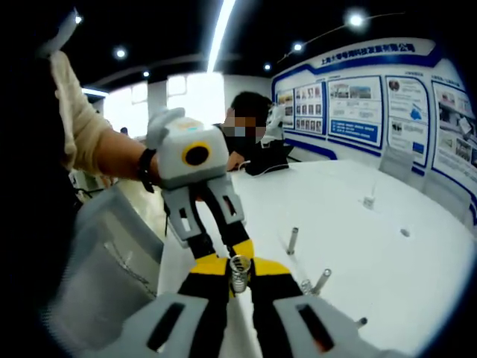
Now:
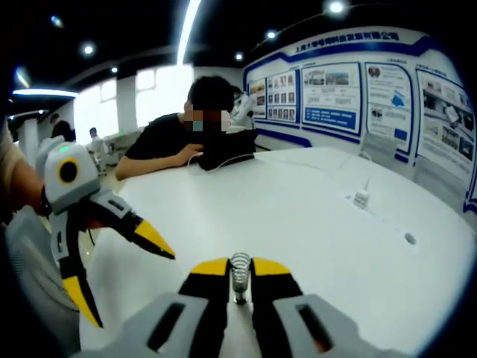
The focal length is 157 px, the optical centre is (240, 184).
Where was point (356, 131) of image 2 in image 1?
[378, 144]
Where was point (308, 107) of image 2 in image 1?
[334, 120]
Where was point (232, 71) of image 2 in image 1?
[260, 80]
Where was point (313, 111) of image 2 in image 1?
[338, 123]
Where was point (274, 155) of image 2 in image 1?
[305, 166]
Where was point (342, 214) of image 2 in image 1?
[353, 211]
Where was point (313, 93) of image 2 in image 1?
[338, 106]
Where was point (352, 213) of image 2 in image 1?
[360, 211]
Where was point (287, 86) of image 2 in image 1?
[314, 97]
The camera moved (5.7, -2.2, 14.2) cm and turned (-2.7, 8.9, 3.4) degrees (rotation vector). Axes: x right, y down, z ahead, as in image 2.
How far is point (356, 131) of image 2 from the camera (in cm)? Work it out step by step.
Match in image 1: (378, 144)
Lens distortion: too large to triangulate
Estimated depth ≈ 159.1 cm
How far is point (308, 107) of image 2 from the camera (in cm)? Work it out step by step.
Match in image 1: (334, 120)
Lens distortion: too large to triangulate
Estimated depth ≈ 225.2 cm
